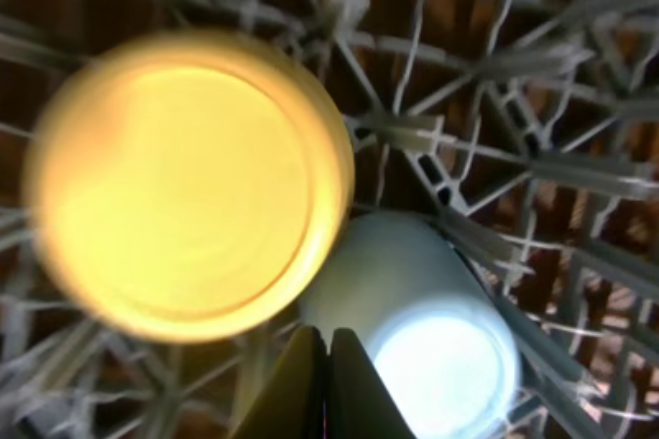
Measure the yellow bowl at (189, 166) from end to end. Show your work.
Physical size ~ 10.3 cm
Endpoints: (137, 335), (236, 35)
Size in pixels = sqrt((236 - 137)**2 + (335 - 35)**2) = 316 px
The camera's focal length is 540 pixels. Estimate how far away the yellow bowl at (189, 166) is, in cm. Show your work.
Depth = focal length * physical size / size in pixels = 540 * 10.3 / 316 = 17.6 cm
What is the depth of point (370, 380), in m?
0.072
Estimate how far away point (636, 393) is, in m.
0.282
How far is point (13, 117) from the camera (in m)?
0.241
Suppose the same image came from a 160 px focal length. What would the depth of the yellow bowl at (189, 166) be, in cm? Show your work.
Depth = focal length * physical size / size in pixels = 160 * 10.3 / 316 = 5.2 cm
